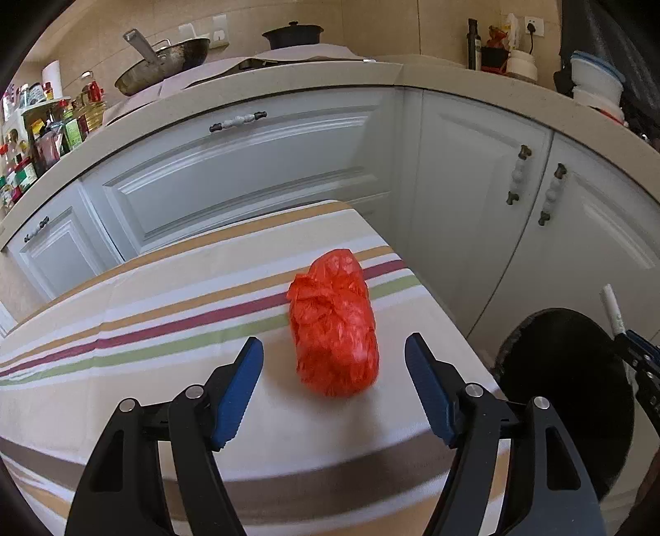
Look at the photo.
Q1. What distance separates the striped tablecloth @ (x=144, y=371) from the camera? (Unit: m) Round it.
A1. 0.14 meters

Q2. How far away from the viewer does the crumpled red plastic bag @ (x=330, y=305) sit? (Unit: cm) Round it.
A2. 12 centimeters

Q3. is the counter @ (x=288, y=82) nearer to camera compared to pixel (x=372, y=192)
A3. yep

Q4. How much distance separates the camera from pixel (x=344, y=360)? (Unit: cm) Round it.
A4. 11 centimeters

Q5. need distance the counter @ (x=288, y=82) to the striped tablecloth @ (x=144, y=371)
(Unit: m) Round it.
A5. 0.54 meters

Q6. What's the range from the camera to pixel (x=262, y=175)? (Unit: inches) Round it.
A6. 21 inches

